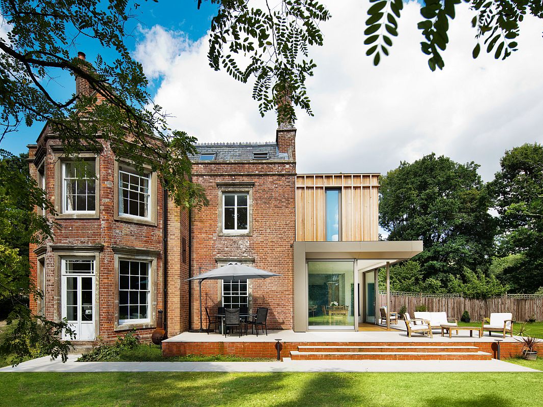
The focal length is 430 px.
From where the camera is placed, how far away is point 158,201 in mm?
14853

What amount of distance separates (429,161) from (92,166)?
2922 cm

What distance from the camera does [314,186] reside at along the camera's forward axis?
1698 centimetres

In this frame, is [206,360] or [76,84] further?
[76,84]

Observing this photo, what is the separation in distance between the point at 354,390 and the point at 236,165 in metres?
10.3

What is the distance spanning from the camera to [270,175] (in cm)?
1669

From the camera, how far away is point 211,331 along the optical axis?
15.6 metres

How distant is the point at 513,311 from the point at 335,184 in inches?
580

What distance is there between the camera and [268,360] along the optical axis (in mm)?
12033

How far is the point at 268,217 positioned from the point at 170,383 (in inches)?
333

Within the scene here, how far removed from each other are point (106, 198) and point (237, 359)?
20.6 ft

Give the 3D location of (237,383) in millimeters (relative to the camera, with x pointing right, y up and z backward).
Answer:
(-705, -3785, -8979)

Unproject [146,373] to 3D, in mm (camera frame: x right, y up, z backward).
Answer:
(-2945, -4013, -10120)

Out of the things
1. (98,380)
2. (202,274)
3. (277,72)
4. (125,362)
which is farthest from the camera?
(202,274)

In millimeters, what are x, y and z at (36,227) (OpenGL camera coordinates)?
(-3092, -318, -5653)

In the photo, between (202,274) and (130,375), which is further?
(202,274)

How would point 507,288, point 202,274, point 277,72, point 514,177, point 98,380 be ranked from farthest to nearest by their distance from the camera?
point 514,177 > point 507,288 > point 202,274 > point 98,380 > point 277,72

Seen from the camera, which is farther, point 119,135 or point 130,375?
point 130,375

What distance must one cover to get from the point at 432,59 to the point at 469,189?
122ft

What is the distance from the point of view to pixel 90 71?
20.4ft

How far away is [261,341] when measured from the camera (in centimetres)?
1254

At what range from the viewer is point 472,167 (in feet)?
119

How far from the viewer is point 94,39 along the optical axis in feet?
19.0
